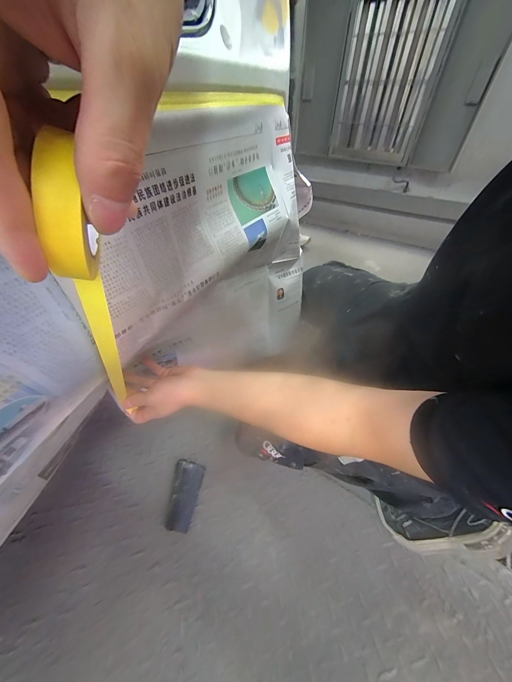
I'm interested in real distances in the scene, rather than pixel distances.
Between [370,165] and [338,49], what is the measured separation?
0.505 m

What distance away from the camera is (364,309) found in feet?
1.775

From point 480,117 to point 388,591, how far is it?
1.643 meters

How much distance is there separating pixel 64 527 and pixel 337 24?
6.606 feet

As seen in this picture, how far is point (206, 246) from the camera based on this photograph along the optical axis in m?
0.338

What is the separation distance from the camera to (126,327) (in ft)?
0.910

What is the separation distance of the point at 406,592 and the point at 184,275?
0.695 metres

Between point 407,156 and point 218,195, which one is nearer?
point 218,195

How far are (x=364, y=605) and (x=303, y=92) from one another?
1910 mm

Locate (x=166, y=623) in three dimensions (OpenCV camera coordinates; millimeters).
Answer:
(-157, 498, 444)

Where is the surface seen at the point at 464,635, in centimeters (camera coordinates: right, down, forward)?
(36.6, 51.7, 44.1)

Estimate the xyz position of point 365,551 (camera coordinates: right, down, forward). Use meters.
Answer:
(0.225, 0.433, 0.518)

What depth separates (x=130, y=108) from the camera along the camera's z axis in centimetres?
8.4

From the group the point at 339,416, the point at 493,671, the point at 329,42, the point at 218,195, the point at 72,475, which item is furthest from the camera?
the point at 329,42

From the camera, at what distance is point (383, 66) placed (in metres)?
1.110

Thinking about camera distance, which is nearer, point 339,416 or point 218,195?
point 339,416

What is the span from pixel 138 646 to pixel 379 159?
1891mm

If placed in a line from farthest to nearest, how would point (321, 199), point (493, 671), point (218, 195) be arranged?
point (321, 199), point (493, 671), point (218, 195)

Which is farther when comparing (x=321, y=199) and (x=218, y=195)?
(x=321, y=199)

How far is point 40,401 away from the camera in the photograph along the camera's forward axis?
23.2 centimetres

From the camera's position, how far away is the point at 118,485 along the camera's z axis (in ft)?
1.985

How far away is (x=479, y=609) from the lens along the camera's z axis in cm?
46.6

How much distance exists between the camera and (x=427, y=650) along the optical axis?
42.6 centimetres
